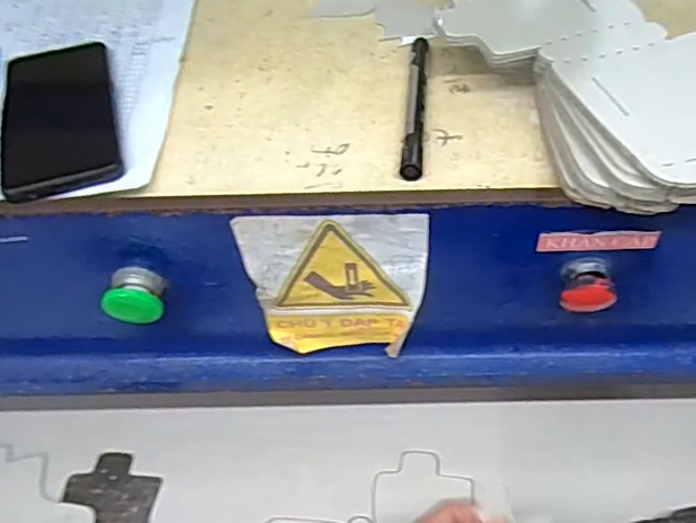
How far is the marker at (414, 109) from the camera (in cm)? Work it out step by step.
Edge pixels: (418, 37), (410, 181)
Physical size across the view ~ 10.5 cm
Size in the image = sqrt((418 - 410)**2 + (181 - 37)**2) = 144 px
Focal length ~ 640 px
Distance from the camera = focal length * physical size / size in the image = 640 * 10.5 / 144 = 46.7 cm
